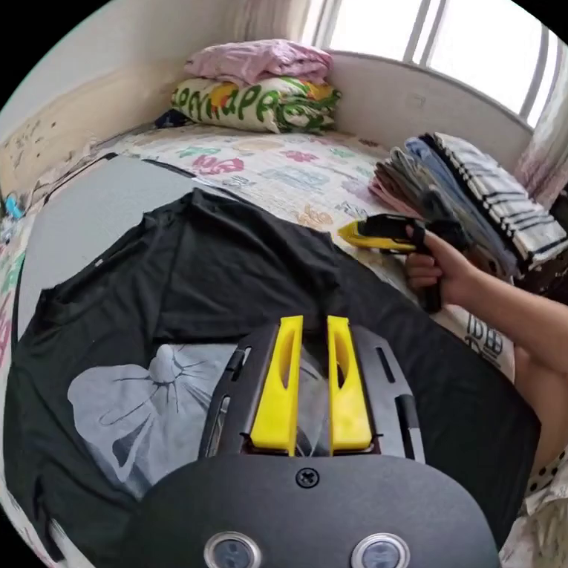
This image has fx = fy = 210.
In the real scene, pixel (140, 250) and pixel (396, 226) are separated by 39.9cm, point to point.
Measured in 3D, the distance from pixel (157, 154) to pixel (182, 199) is 63.3cm.
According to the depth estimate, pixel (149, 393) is 17.1cm from the camera.
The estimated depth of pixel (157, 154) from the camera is 72.8cm.
